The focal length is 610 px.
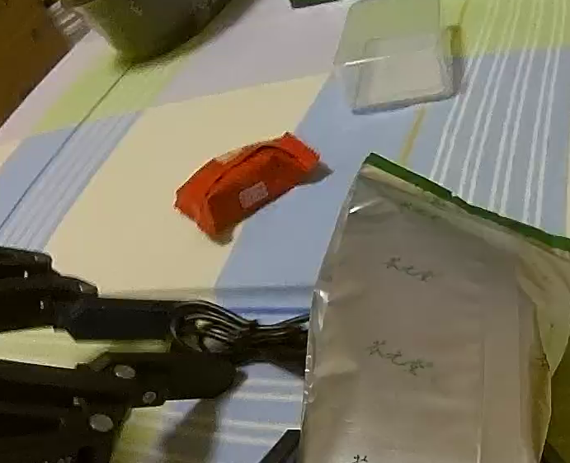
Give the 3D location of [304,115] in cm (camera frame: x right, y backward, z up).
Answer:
(1.0, -33.9, 6.4)

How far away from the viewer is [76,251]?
338mm

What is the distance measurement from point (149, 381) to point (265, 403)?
1.65 inches

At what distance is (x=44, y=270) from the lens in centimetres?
23.8

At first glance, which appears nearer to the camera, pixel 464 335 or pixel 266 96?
pixel 464 335

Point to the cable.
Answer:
[241,337]

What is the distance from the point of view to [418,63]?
0.313 metres

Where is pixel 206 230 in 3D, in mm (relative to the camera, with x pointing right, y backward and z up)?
(-37, -291, 1)

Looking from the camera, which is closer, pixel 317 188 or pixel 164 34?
pixel 317 188

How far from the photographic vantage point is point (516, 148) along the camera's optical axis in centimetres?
25.6

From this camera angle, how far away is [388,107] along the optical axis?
1.034ft

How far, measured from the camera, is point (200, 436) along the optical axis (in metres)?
0.216

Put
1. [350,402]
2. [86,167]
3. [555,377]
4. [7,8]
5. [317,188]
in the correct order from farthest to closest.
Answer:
1. [7,8]
2. [86,167]
3. [317,188]
4. [555,377]
5. [350,402]

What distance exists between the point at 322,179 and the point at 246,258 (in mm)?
53

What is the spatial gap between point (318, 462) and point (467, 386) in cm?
3.2

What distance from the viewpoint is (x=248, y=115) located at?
1.193 feet

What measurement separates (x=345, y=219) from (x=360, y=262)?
0.70 inches

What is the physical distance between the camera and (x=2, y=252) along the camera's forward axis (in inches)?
9.15
